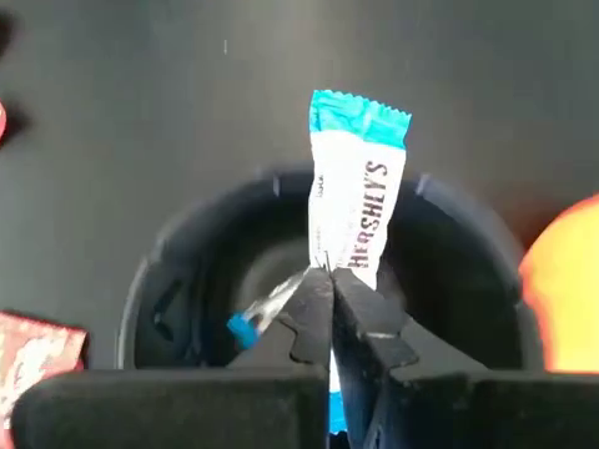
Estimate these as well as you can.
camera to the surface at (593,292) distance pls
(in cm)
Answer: ~20.3 centimeters
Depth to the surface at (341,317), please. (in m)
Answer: ~0.087 meters
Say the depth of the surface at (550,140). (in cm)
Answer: ~30.7 centimeters
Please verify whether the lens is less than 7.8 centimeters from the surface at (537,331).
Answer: nope
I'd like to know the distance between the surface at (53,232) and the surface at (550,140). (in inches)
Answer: ~15.0 inches
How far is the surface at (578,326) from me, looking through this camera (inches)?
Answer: ~8.4 inches
